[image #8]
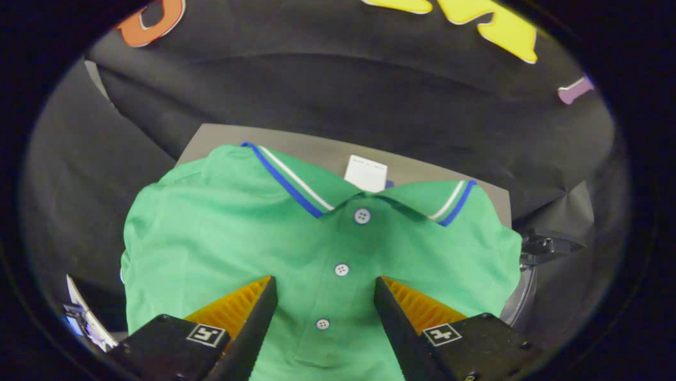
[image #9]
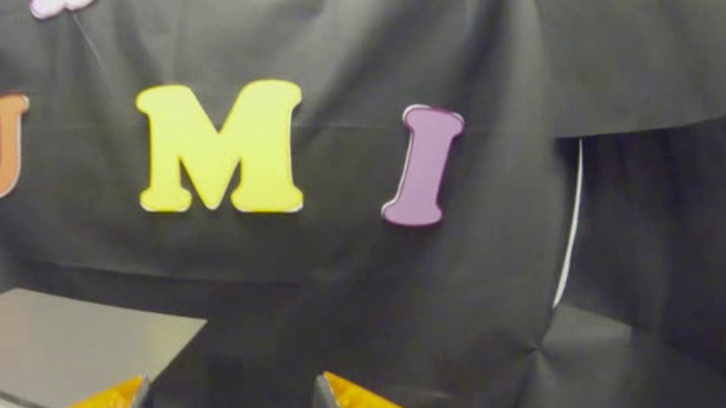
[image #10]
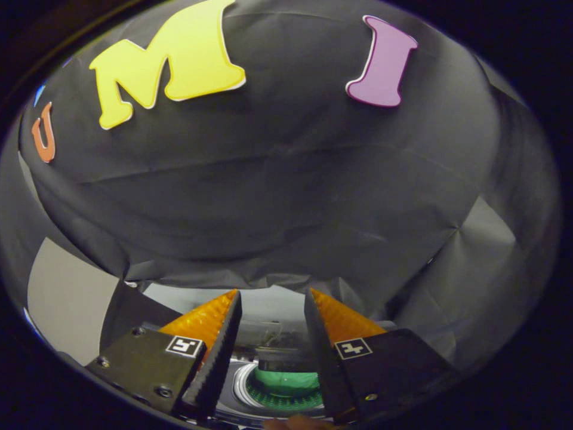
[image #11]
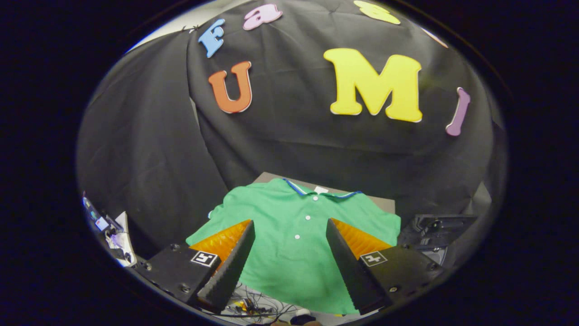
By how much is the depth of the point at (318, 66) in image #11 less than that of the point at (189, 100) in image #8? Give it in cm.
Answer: 6.7
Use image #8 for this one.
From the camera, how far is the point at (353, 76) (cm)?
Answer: 45.7
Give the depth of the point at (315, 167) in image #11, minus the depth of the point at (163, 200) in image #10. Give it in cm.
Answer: 35.0
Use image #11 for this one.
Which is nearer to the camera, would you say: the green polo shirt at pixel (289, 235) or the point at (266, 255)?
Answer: point at (266, 255)
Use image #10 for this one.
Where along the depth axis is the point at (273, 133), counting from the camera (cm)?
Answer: 31.6
